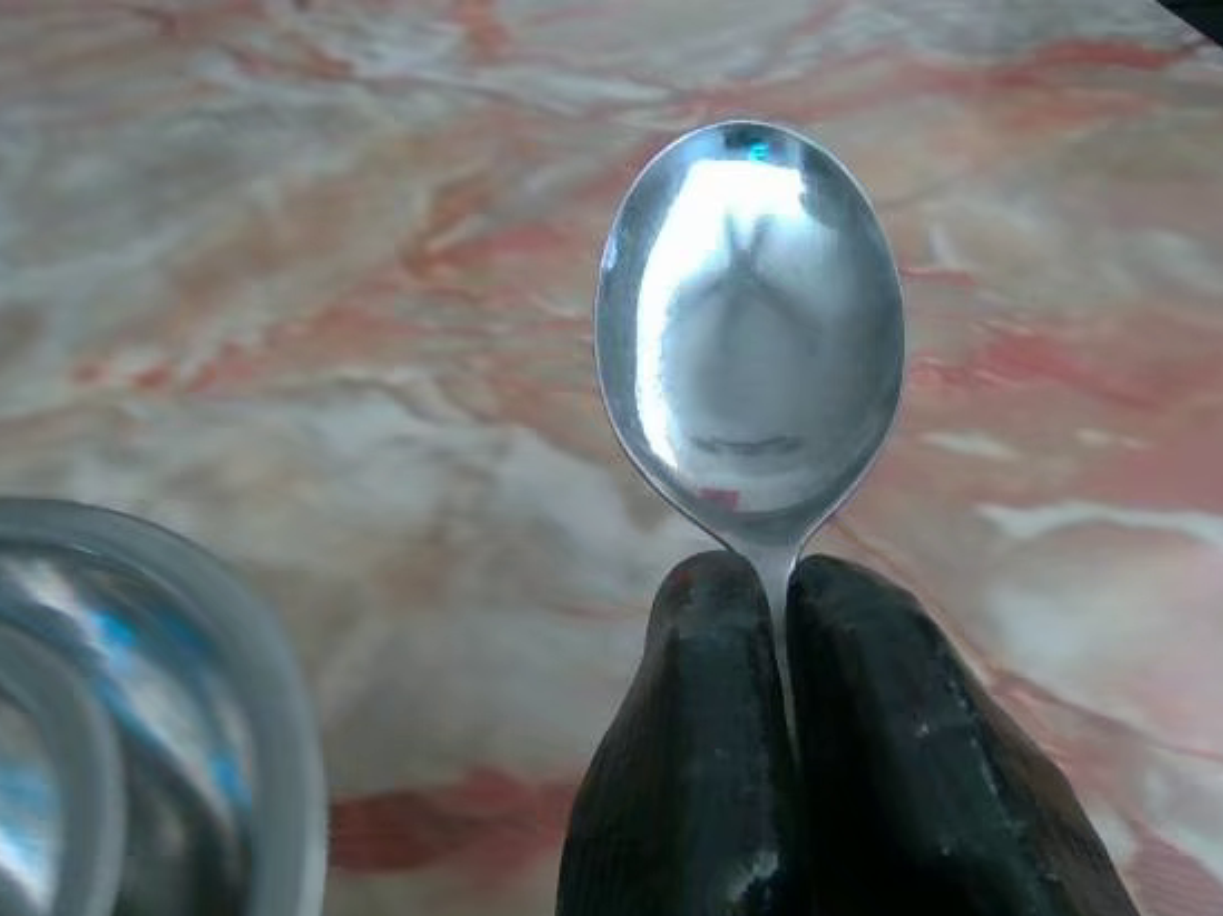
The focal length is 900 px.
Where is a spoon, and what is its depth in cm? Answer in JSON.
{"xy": [747, 324], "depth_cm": 11.8}
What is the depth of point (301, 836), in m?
0.118
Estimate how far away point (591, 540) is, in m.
0.209
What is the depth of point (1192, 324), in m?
0.253
